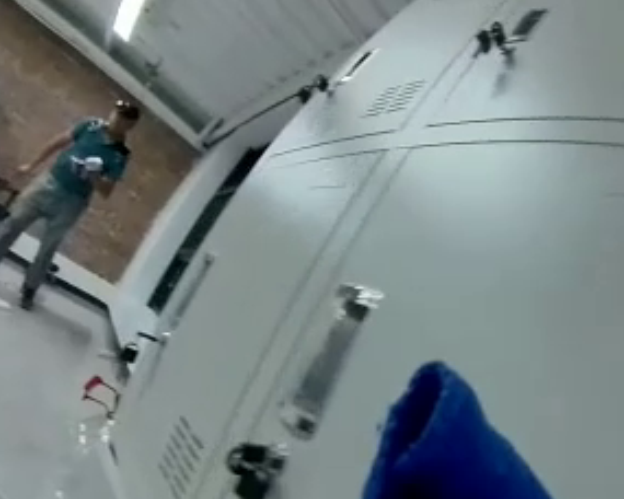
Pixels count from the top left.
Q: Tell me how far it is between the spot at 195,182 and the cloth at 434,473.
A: 384.0 centimetres
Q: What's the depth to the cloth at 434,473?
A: 6.2 centimetres
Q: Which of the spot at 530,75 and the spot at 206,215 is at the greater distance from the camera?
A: The spot at 206,215
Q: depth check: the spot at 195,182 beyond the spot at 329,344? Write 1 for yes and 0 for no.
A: 1
